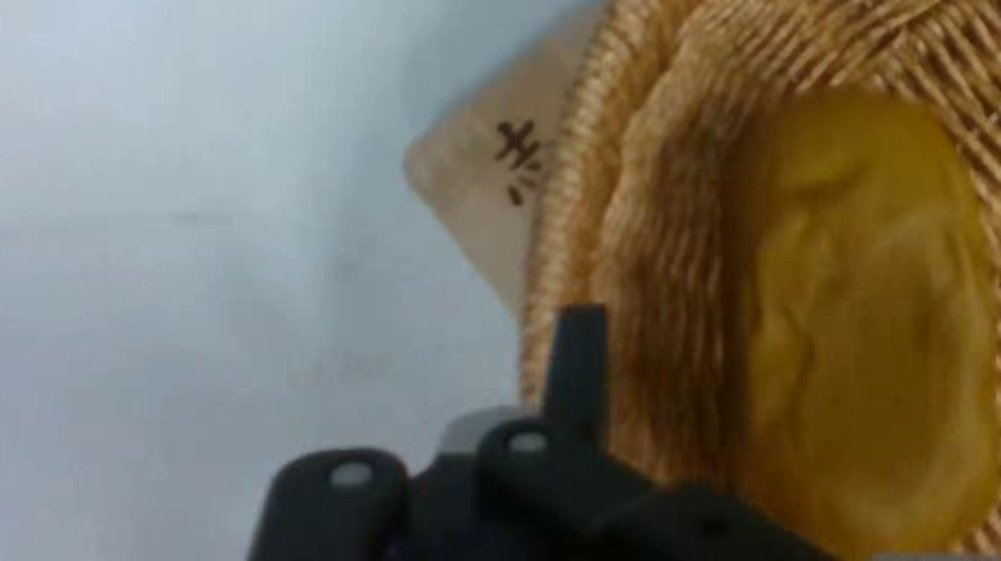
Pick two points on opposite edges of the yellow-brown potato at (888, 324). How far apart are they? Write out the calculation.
Real span: about 4.8 cm
Opposite edges: (732, 329), (992, 321)
Span in pixels = sqrt((992 - 732)^2 + (329 - 321)^2) = 260 px
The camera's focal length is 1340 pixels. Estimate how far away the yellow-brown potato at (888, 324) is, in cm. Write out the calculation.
Distance = focal length * real span / span in pixels = 1340 * 4.8 / 260 = 24.7 cm
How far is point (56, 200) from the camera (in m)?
0.321
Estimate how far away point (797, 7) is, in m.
0.295
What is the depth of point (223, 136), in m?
0.325
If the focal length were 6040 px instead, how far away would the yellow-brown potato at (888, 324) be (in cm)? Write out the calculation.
Distance = focal length * real span / span in pixels = 6040 * 4.8 / 260 = 111.5 cm
